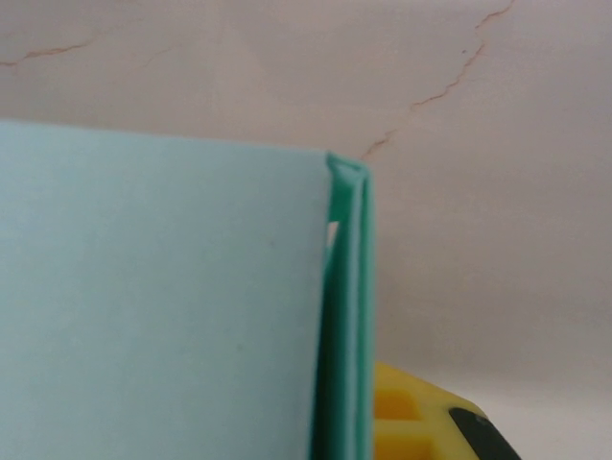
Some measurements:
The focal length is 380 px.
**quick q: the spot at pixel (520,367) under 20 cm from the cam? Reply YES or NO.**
YES

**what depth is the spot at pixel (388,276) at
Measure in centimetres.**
12.5

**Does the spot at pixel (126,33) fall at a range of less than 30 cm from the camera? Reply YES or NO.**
YES

